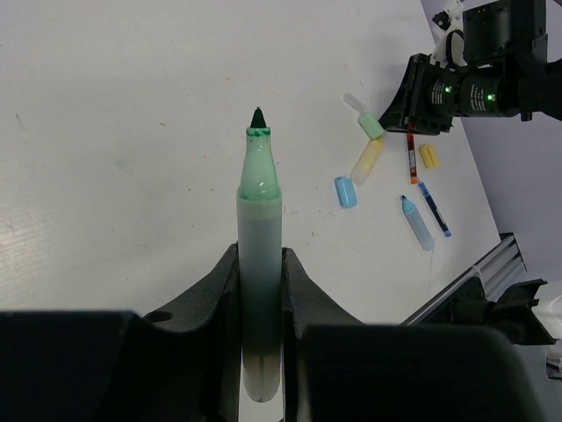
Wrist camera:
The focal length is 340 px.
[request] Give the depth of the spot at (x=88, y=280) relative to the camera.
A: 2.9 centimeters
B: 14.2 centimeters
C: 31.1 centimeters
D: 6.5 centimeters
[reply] C
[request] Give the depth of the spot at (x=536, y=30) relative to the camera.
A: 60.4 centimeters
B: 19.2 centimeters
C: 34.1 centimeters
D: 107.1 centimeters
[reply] C
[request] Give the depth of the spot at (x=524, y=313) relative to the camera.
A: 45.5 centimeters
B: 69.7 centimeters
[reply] A
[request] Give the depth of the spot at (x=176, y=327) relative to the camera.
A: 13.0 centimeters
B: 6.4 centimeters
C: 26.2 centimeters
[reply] B
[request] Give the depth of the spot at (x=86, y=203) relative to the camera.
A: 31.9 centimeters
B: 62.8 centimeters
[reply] A
